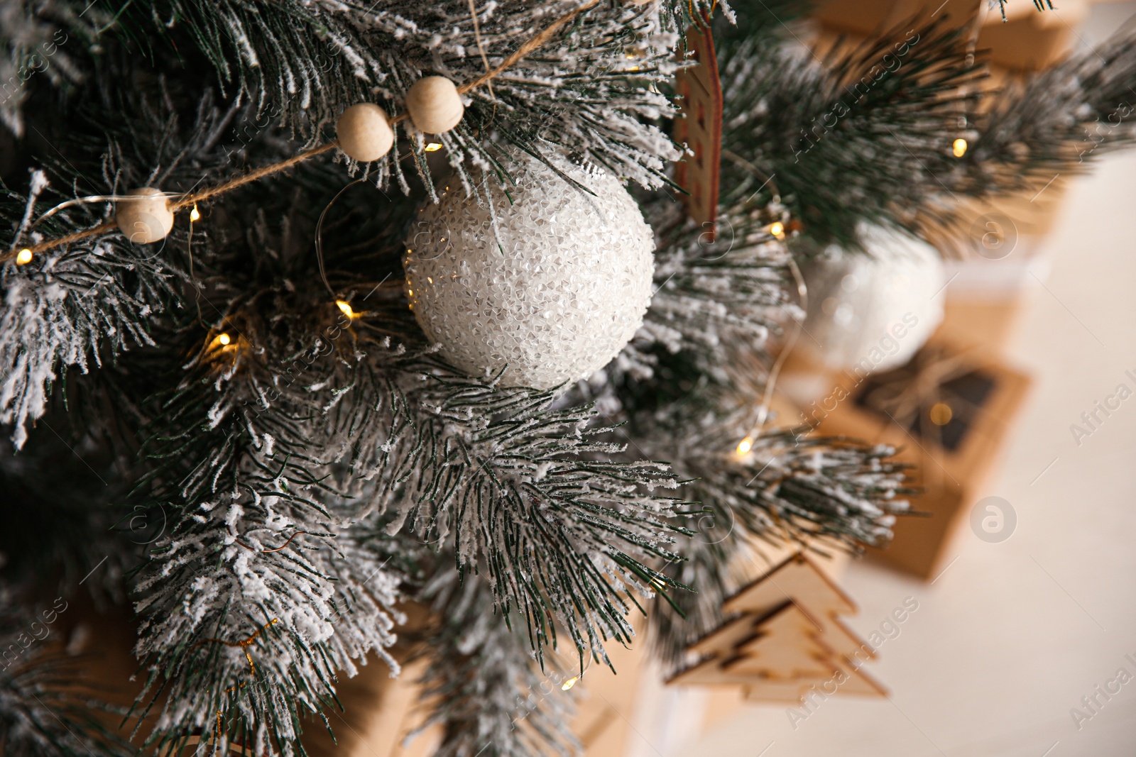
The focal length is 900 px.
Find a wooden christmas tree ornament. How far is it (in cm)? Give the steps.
Position in the image: (698, 127)
Opposite edges: (703, 18), (710, 240)
Apparent size = √((710 − 703)² + (240 − 18)²) = 222 px
Real size ≈ 7.5 cm
Depth = focal length × real size / apparent size = 900 × 7.5 / 222 = 30.4 cm
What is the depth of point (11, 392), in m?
0.242
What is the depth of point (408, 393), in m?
0.282
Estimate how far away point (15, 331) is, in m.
0.244
